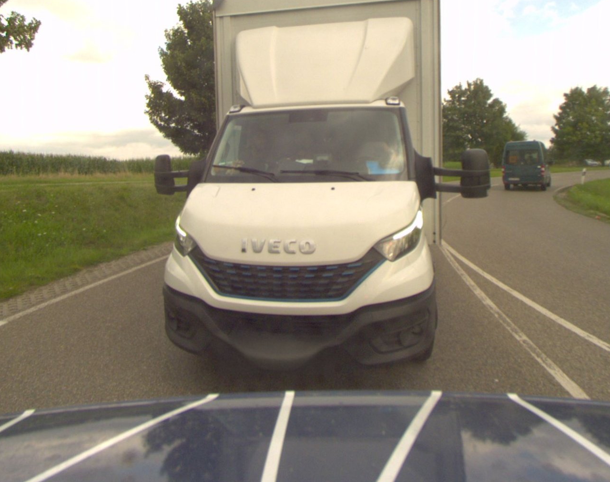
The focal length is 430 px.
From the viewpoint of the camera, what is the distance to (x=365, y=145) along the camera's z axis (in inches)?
166

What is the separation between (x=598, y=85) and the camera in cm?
5534

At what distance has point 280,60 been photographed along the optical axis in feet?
14.0

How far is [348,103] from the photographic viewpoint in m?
3.88

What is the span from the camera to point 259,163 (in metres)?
4.27

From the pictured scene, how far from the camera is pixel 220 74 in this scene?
477 centimetres

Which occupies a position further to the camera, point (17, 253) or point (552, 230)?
point (552, 230)

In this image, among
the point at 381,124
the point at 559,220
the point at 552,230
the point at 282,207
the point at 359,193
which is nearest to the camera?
the point at 282,207

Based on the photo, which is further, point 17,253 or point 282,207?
point 17,253

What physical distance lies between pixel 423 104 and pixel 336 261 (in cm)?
265

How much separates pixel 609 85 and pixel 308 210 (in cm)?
7235

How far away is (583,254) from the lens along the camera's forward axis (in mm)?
8396

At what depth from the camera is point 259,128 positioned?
12.7 ft

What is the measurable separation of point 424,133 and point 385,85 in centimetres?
87

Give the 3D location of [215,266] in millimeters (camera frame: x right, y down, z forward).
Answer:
(-575, 156, 2815)

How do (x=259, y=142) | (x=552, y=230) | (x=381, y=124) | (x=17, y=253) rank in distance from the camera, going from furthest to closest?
(x=552, y=230), (x=17, y=253), (x=259, y=142), (x=381, y=124)

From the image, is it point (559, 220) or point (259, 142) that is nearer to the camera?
point (259, 142)

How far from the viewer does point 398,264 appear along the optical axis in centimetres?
283

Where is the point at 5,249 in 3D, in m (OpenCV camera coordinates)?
(-5.40, 0.14, 7.75)

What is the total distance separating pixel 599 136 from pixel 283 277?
217 feet

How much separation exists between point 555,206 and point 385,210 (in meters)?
16.1

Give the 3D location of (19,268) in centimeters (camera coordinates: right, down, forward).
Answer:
(-492, 45, 744)

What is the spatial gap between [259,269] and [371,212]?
927 millimetres
